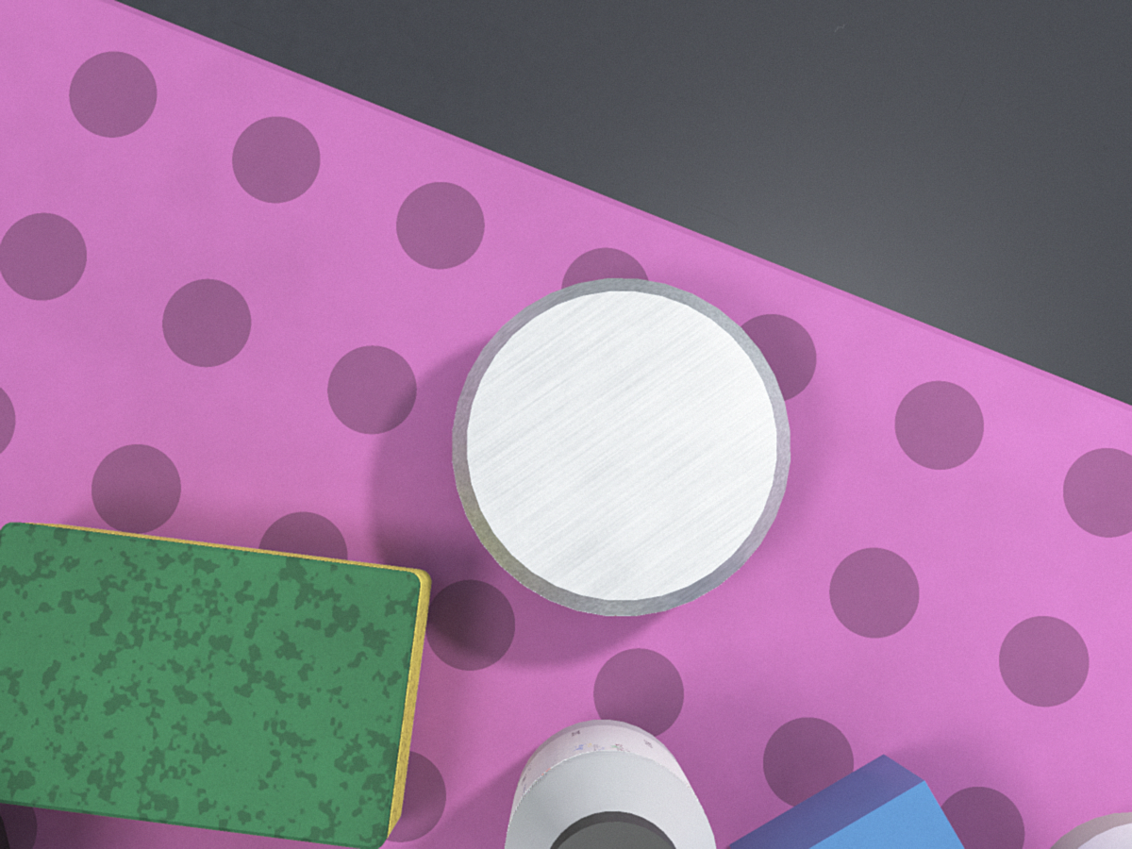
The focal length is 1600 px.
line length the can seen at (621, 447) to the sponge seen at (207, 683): 11.6cm
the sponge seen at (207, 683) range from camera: 38.8cm
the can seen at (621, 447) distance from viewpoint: 39.7cm
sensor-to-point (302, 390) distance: 43.3cm
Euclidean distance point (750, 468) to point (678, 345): 3.5cm
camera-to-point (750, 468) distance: 39.6cm
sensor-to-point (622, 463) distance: 39.6cm
